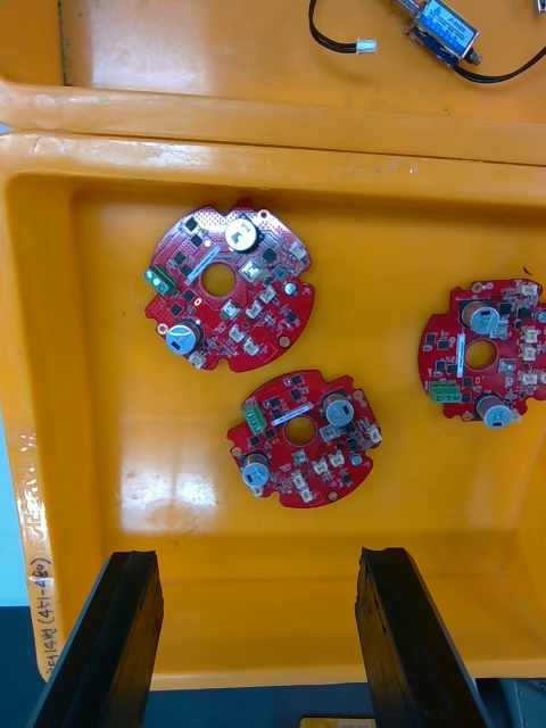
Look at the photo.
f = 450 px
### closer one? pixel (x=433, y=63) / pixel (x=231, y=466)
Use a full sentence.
Of pixel (x=231, y=466) and pixel (x=433, y=63), the one nearer the lens is pixel (x=433, y=63).

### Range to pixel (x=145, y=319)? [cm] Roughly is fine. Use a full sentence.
The camera depth at pixel (x=145, y=319) is 26 cm.

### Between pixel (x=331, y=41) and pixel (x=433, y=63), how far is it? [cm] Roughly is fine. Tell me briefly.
Straight-line distance, pixel (x=433, y=63) to pixel (x=331, y=41): 6 cm.

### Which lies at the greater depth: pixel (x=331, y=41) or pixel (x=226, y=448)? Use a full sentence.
Given pixel (x=331, y=41) and pixel (x=226, y=448), the farther one from the lens is pixel (x=226, y=448).

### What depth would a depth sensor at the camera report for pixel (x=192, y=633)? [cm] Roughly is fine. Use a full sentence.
Looking through the camera, pixel (x=192, y=633) is about 29 cm away.

